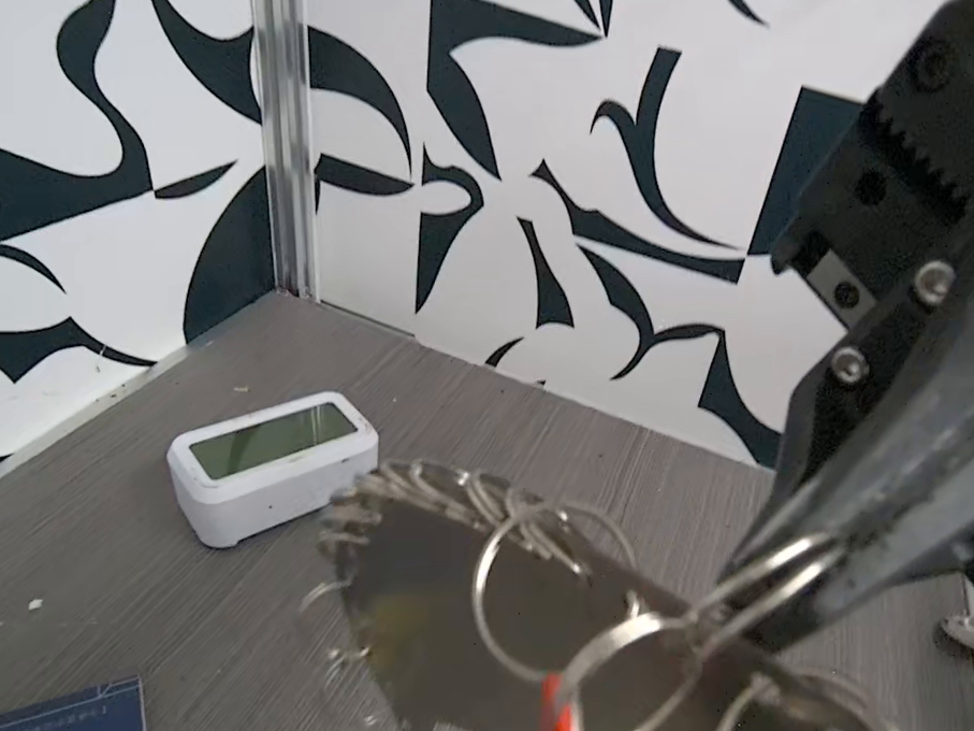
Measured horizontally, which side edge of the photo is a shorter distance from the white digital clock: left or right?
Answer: left
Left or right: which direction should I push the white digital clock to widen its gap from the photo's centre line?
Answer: left
